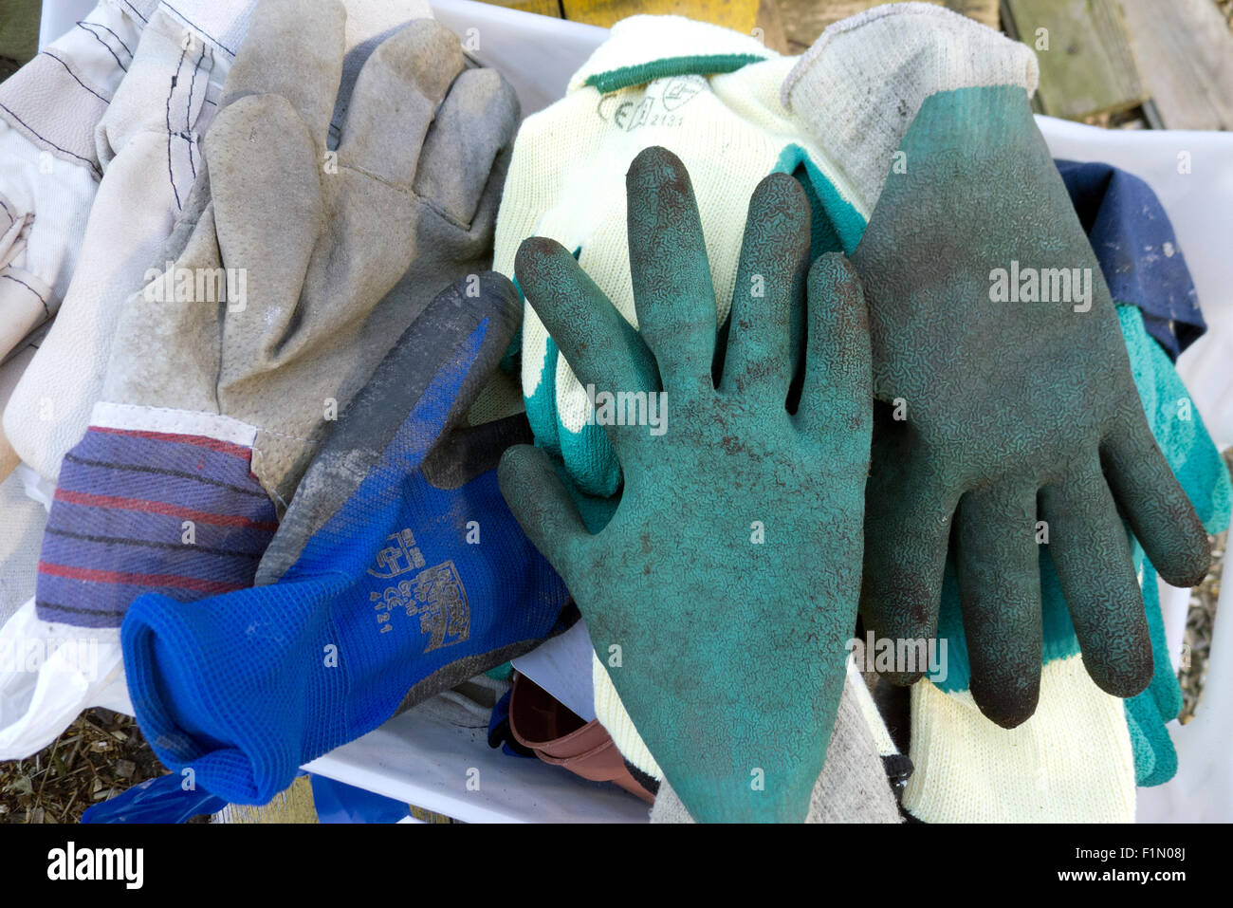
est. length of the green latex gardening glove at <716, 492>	24 centimeters
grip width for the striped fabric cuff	9 centimeters
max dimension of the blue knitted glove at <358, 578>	23 centimeters
